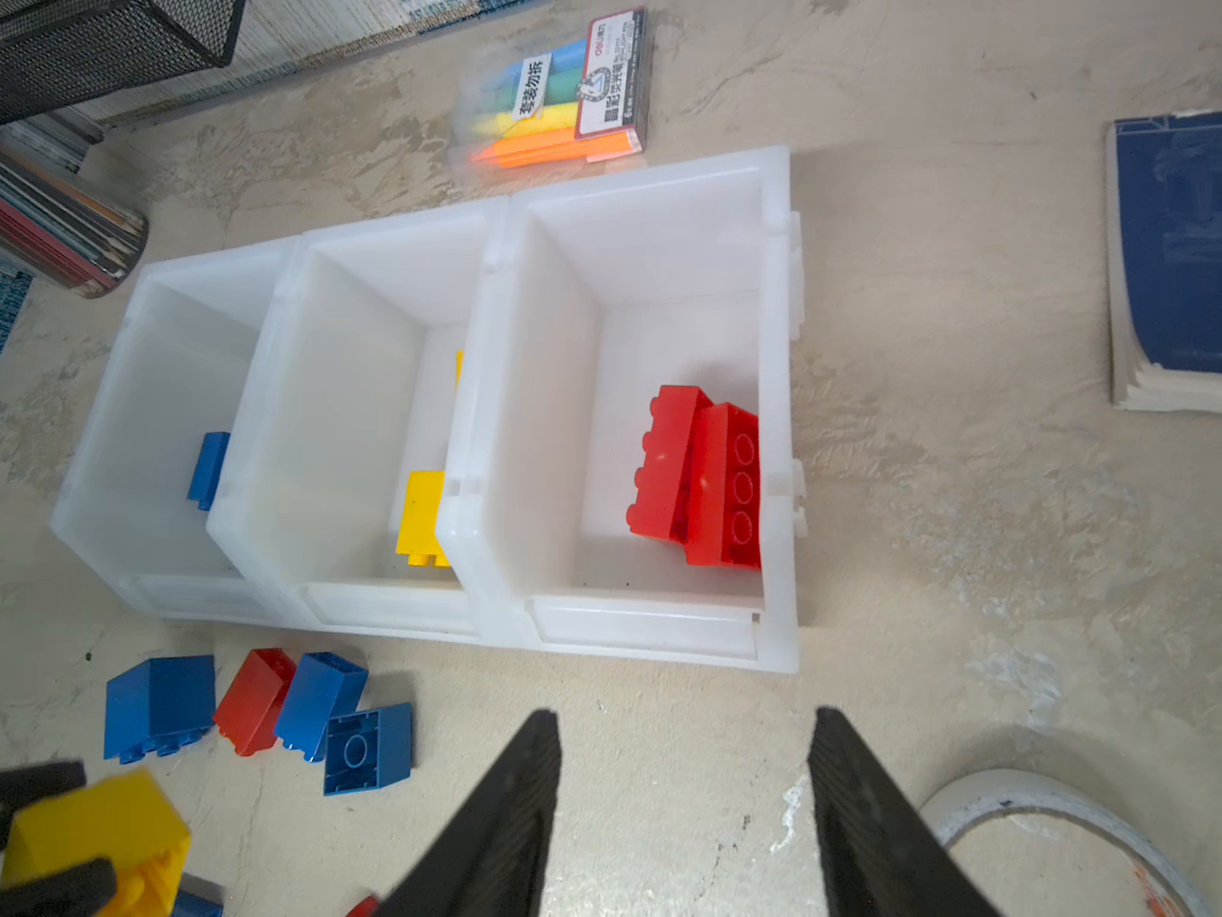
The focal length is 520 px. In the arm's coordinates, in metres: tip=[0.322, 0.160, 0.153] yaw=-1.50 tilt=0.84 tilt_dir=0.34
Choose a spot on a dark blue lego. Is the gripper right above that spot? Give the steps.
Dark blue lego: pixel (329, 682)
Going straight down, the gripper lands at: (774, 687)
Gap right in the image: about -0.225 m
Gap up in the image: about 0.000 m
Image right, in the arm's axes = (cos(yaw), sin(yaw)) = (cos(-1.50), sin(-1.50)) = (0.071, -0.997)
Image up, in the arm's axes = (-sin(yaw), cos(yaw)) = (0.997, 0.071)
Move = gap right * image right + gap up * image up = -0.225 * (0.071, -0.997) + 0.000 * (0.997, 0.071) = (-0.016, 0.224) m
New position = tip + move = (0.322, 0.160) + (-0.016, 0.224) = (0.306, 0.384) m
Length of the move = sqrt((-0.016)^2 + 0.224^2) = 0.225 m
Lined up (within 0.02 m)? 0.225 >= 0.02, so no
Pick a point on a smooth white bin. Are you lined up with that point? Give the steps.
Smooth white bin: pixel (125, 517)
Going straight down, the gripper lands at: (774, 687)
Gap right in the image: about -0.334 m
Gap up in the image: about 0.078 m
Image right, in the arm's axes = (cos(yaw), sin(yaw)) = (cos(-1.50), sin(-1.50)) = (0.071, -0.997)
Image up, in the arm's axes = (-sin(yaw), cos(yaw)) = (0.997, 0.071)
Move = gap right * image right + gap up * image up = -0.334 * (0.071, -0.997) + 0.078 * (0.997, 0.071) = (0.054, 0.339) m
New position = tip + move = (0.322, 0.160) + (0.054, 0.339) = (0.376, 0.499) m
Length of the move = sqrt(0.054^2 + 0.339^2) = 0.343 m
Lined up (within 0.02 m)? 0.343 >= 0.02, so no
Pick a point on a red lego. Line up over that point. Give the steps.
Red lego: pixel (247, 711)
Going straight down, the gripper lands at: (774, 687)
Gap right in the image: about -0.278 m
Gap up in the image: about -0.014 m
Image right, in the arm's axes = (cos(yaw), sin(yaw)) = (cos(-1.50), sin(-1.50)) = (0.071, -0.997)
Image up, in the arm's axes = (-sin(yaw), cos(yaw)) = (0.997, 0.071)
Move = gap right * image right + gap up * image up = -0.278 * (0.071, -0.997) + (-0.014) * (0.997, 0.071) = (-0.034, 0.276) m
New position = tip + move = (0.322, 0.160) + (-0.034, 0.276) = (0.288, 0.436) m
Length of the move = sqrt((-0.034)^2 + 0.276^2) = 0.278 m
Lined up to begin with (within 0.02 m)? 0.278 >= 0.02, so no
